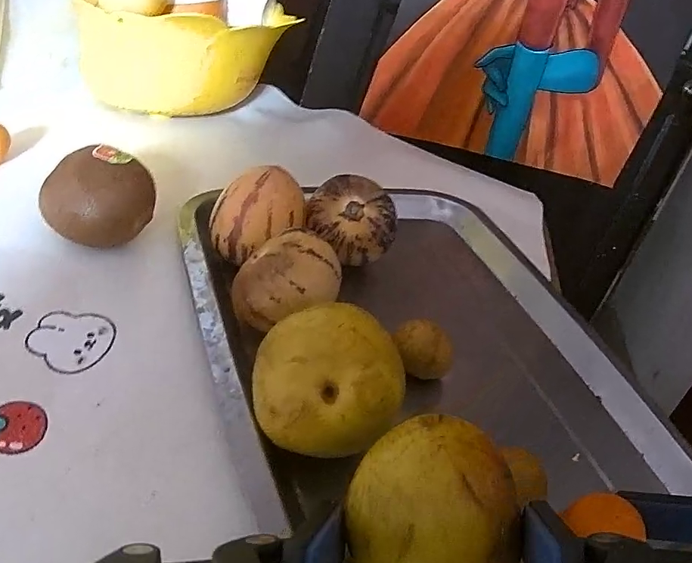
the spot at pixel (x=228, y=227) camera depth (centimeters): 28.0
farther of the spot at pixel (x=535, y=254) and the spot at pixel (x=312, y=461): spot at pixel (x=535, y=254)
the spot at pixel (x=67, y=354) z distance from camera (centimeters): 21.4
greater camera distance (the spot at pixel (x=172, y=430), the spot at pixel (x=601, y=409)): spot at pixel (x=601, y=409)
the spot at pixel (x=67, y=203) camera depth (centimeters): 25.8
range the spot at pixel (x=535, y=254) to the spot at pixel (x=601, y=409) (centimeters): 19.3
